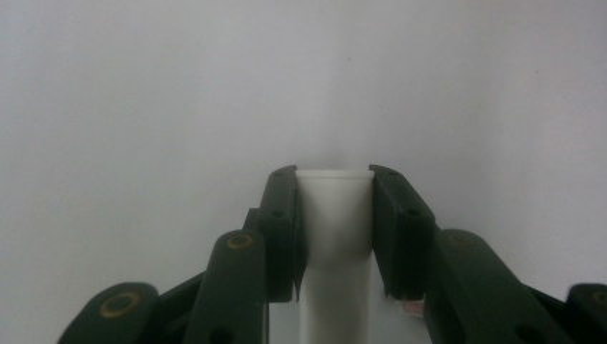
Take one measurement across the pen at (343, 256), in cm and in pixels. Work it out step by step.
Real span ≈ 1.8 cm
Edges: (307, 256), (370, 256)
Span in pixels = 370 - 307 = 63 px
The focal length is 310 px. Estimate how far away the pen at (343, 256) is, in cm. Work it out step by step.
Distance = focal length × real span / span in pixels = 310 × 1.8 / 63 = 8.9 cm
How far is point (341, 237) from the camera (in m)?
0.089
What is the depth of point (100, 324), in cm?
5.2
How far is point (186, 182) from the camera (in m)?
0.121
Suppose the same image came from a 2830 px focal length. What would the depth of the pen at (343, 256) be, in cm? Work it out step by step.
Distance = focal length × real span / span in pixels = 2830 × 1.8 / 63 = 80.9 cm
